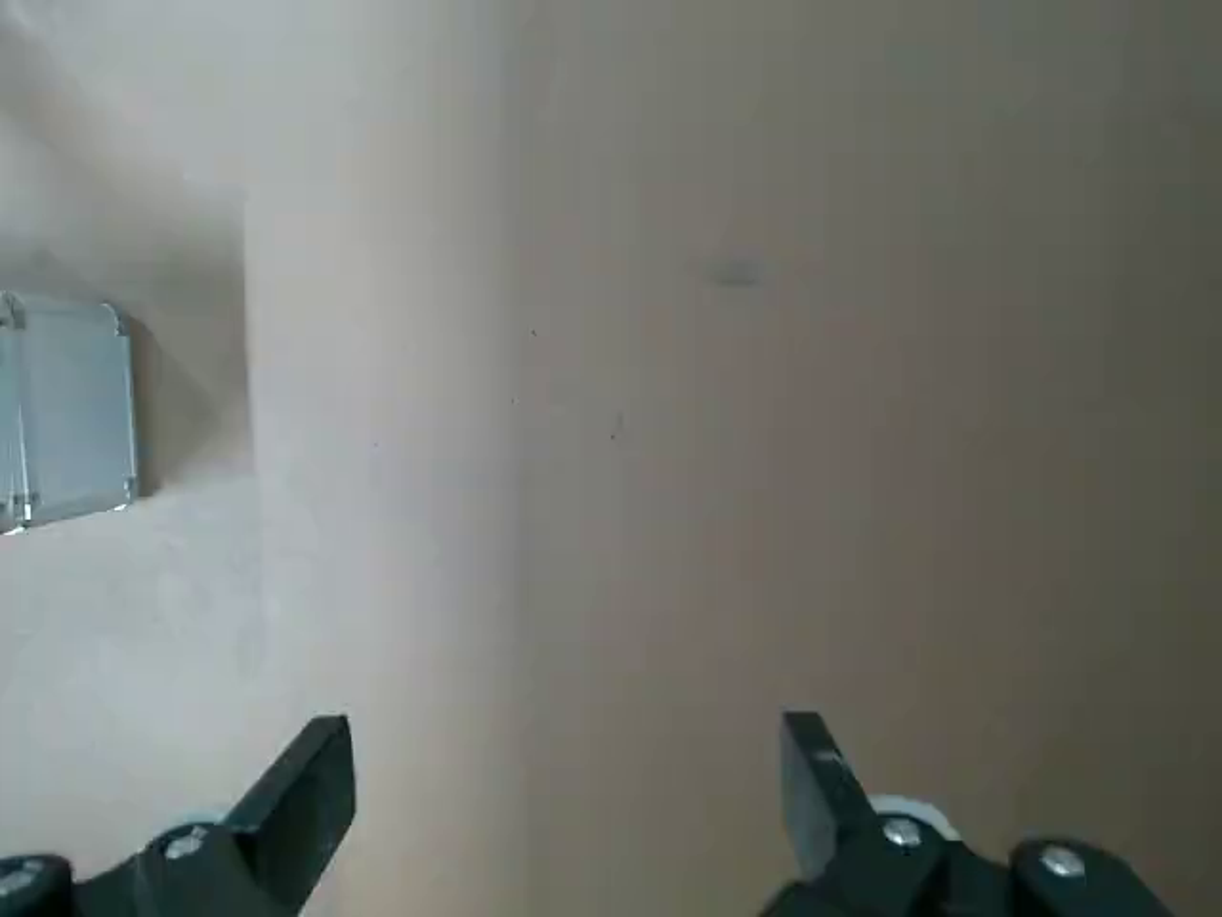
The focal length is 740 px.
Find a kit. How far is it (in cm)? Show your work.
Location: (67, 405)
Opposite edges: (70, 300), (70, 518)
Apparent size = 518 - 300 = 218 px
Real size ≈ 15.6 cm
Depth = focal length * real size / apparent size = 740 * 15.6 / 218 = 53.0 cm
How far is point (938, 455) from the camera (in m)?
0.59
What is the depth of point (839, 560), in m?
0.60
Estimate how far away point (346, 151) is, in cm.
57.4
